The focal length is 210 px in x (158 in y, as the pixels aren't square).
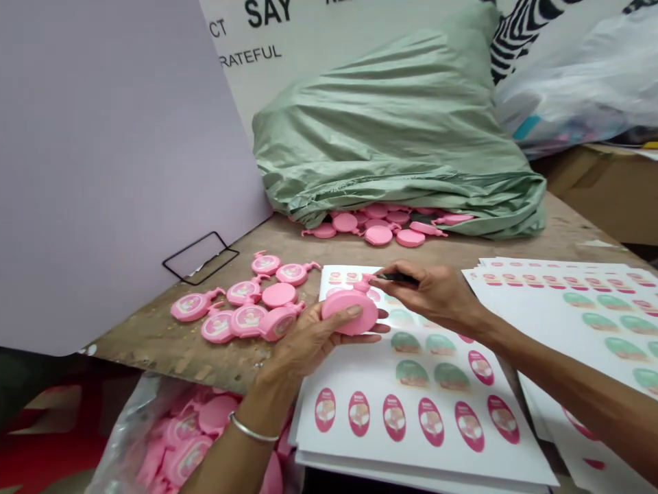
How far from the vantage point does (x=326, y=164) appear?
56.7 centimetres

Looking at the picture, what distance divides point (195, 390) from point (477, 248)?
2.532ft

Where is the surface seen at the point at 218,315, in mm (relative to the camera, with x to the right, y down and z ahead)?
(-203, 166, 385)

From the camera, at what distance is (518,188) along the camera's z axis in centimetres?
57.1

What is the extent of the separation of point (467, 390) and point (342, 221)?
46.0 centimetres

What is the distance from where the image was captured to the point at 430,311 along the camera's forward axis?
21.4 centimetres

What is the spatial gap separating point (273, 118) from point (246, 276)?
0.591 metres

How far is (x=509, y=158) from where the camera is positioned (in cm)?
60.4

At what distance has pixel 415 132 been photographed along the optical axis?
583 mm

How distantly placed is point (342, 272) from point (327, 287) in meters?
0.054

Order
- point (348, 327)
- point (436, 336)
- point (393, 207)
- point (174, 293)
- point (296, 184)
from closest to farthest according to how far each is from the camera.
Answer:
point (348, 327) → point (436, 336) → point (174, 293) → point (296, 184) → point (393, 207)

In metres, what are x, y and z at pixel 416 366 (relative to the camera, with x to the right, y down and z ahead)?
(0.117, 0.214, 0.294)

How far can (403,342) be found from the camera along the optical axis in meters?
0.324

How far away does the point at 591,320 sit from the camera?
1.162ft

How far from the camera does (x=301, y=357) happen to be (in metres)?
0.224

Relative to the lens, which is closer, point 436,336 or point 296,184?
point 436,336

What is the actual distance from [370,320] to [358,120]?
670 mm

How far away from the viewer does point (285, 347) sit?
8.85 inches

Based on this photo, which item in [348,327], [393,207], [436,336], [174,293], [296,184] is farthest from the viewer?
[393,207]

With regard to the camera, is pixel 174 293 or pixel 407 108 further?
pixel 407 108

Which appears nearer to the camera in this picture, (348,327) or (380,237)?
(348,327)

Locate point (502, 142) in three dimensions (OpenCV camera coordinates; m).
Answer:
(0.469, -0.374, 0.591)

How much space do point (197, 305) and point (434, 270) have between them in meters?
0.420
